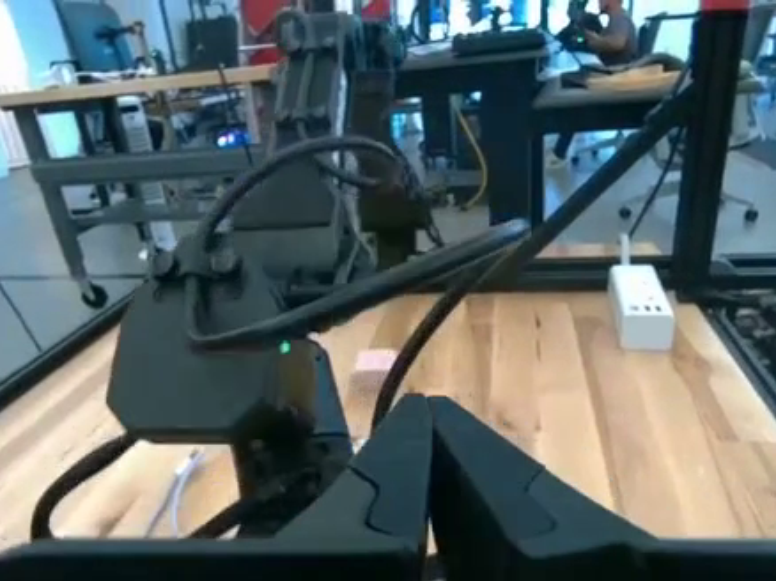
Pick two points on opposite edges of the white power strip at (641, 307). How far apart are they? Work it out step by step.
Actual size ≈ 5.4 cm
Edges: (612, 307), (670, 307)
Size in the image = 670 - 612 = 58 px
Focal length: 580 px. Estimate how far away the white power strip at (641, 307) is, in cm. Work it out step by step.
Depth = focal length · actual size / size in the image = 580 · 5.4 / 58 = 54.0 cm
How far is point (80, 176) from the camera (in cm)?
274.3
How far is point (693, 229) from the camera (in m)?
0.641
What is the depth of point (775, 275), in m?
0.652
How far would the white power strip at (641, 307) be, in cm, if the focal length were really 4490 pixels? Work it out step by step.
Depth = focal length · actual size / size in the image = 4490 · 5.4 / 58 = 418.0 cm
